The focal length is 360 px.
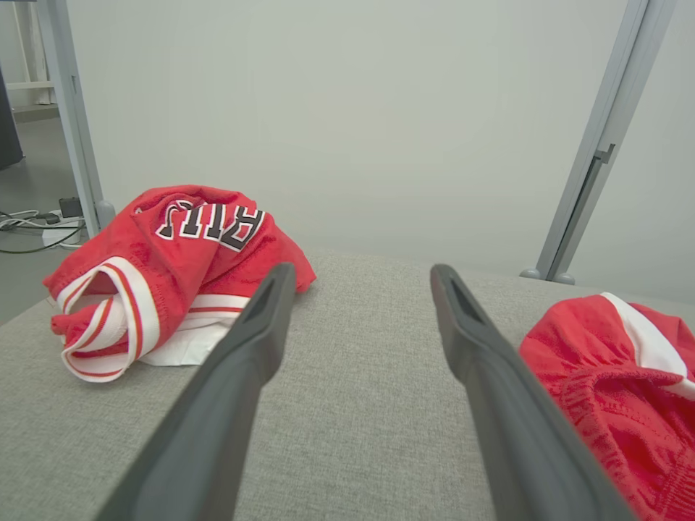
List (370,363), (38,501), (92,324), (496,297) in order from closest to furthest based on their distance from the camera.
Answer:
(38,501), (92,324), (370,363), (496,297)

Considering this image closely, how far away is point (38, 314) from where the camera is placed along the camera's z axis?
12.48 inches

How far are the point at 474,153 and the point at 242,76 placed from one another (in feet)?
1.433

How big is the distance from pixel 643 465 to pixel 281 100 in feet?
2.201

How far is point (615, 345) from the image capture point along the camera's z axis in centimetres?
22.0

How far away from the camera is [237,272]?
0.280 metres

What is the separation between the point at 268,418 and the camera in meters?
0.224

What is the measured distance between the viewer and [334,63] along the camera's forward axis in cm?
59.2

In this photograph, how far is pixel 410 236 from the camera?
70.8 centimetres

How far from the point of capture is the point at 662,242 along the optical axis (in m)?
0.611

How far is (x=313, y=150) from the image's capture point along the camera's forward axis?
669 millimetres

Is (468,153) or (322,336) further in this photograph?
(468,153)

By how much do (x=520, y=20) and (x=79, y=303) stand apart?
66.2cm

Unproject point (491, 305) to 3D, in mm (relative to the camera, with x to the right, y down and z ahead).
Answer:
(145, 46, 348)

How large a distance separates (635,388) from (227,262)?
0.926ft

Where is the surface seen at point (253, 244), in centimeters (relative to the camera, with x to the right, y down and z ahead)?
(-7.4, -1.2, 28.2)

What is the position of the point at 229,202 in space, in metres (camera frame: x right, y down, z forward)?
(-0.108, -0.053, 0.329)

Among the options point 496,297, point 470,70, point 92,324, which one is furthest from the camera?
point 470,70

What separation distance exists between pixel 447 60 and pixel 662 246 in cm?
53.1

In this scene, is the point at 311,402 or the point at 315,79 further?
the point at 315,79

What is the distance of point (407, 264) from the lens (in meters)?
0.418

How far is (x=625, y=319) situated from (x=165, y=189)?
0.350m

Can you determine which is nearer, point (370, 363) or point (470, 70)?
point (370, 363)
